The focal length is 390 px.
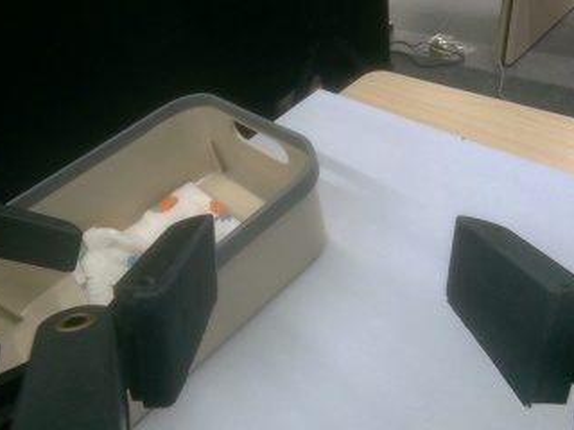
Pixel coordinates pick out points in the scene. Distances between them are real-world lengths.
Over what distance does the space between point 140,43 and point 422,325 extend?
1.002 metres

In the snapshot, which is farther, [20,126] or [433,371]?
[20,126]

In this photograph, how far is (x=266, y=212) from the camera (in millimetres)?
238

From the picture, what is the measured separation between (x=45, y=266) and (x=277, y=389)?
0.503ft

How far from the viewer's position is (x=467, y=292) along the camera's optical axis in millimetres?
90

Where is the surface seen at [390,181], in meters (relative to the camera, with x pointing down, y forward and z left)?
(-0.030, 0.349, -0.093)

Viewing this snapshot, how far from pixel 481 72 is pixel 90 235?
166.8 centimetres

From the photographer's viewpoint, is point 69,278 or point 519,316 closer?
point 519,316

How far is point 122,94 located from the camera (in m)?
1.014

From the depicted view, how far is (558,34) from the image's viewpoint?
160.2cm

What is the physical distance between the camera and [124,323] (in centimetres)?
6.5

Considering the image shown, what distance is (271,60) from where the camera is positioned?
4.392 feet

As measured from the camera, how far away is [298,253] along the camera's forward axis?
29.0cm

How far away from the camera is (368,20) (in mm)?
1277

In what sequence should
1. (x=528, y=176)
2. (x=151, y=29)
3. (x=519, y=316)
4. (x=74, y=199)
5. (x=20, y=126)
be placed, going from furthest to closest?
(x=151, y=29), (x=20, y=126), (x=74, y=199), (x=528, y=176), (x=519, y=316)

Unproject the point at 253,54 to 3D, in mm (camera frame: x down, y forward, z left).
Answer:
(-521, 1266, 107)

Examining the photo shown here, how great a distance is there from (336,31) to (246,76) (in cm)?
36.3
